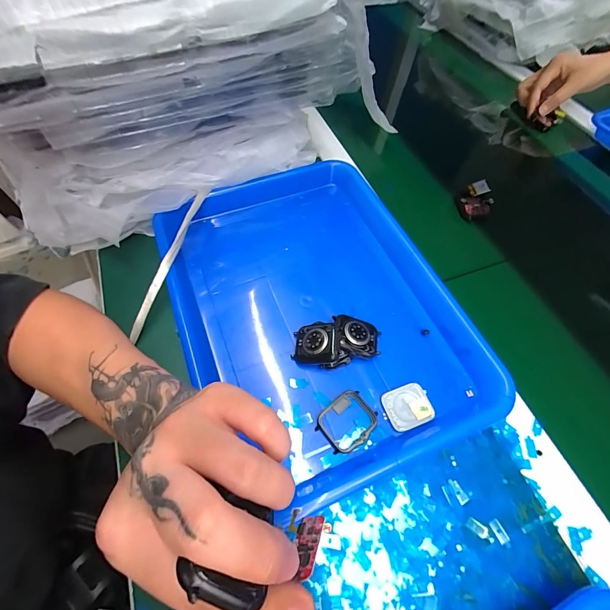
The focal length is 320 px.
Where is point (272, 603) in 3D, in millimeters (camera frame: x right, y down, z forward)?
(-13, 114, 128)

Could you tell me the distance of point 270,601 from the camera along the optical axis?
128mm

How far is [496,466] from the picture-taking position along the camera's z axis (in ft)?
0.888

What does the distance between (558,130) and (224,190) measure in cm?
53.7

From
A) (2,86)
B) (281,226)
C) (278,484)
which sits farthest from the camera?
(281,226)

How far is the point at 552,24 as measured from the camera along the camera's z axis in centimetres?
51.6

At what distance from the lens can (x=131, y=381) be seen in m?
0.220

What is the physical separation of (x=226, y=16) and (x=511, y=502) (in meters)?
0.429

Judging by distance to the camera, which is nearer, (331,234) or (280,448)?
(280,448)

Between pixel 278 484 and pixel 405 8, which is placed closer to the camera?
pixel 278 484

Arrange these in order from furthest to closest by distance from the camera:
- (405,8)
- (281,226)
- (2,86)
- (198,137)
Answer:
(405,8) → (281,226) → (198,137) → (2,86)

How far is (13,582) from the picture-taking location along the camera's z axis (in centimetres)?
22.6

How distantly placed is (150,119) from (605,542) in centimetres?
49.0

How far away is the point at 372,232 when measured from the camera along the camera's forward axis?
0.387 metres

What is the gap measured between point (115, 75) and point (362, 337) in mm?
289

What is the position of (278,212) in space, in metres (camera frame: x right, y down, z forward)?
(-0.036, -0.123, 0.415)

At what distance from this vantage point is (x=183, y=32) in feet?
0.740

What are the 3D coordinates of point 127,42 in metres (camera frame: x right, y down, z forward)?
(-0.126, -0.186, 0.216)

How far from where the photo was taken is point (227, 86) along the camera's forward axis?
27.8 centimetres

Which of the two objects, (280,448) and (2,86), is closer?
(280,448)

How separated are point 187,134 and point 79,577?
1.347 feet

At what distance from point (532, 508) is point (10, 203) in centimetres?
157.2

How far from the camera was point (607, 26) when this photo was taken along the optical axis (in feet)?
1.875
